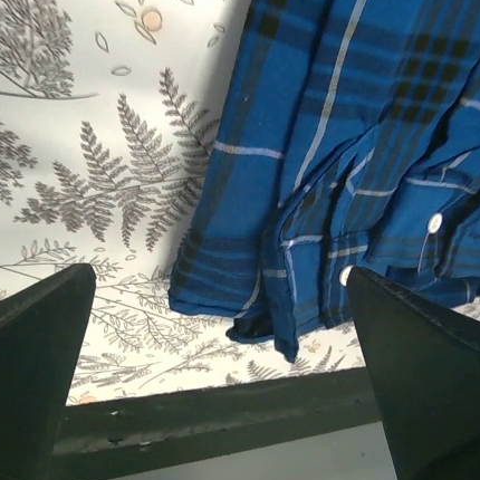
If the white button near [437, 219] were knocked straight sideways toward the closer of the photo's left and right edges, which edge would it head for, right or left?
[A] left
[B] right
B
If the image were mistakenly rotated a full 360 degrees, which side of centre would the plaid cloth near [437, 102] land on, right or left?
[A] right
[B] left
A
